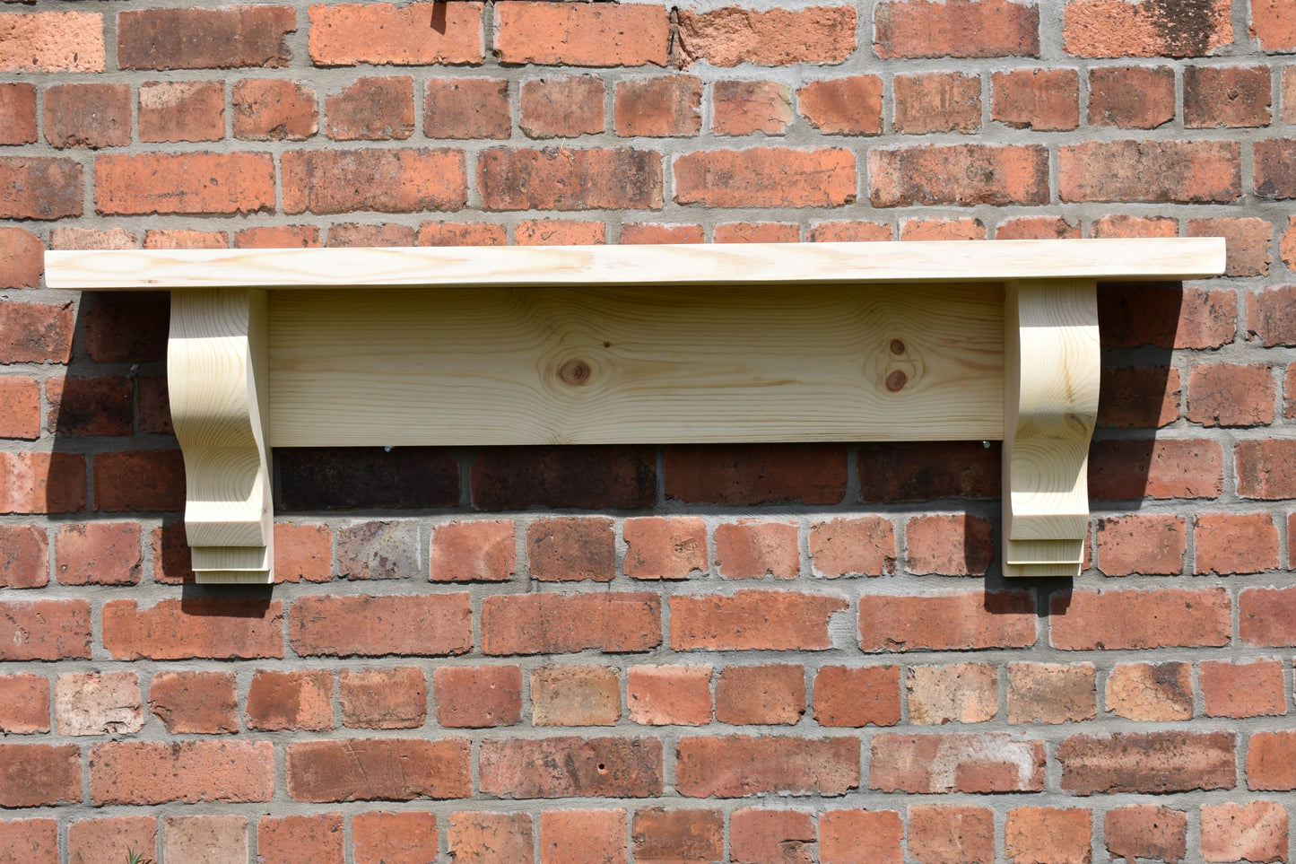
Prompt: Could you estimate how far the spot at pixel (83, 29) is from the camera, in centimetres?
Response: 147.5 centimetres.

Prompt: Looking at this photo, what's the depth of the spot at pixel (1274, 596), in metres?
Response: 1.502 metres.

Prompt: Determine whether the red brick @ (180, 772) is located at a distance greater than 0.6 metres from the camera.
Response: Yes.

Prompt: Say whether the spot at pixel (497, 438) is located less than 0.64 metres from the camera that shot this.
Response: No.

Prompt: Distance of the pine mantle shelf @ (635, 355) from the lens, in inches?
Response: 57.7 inches.

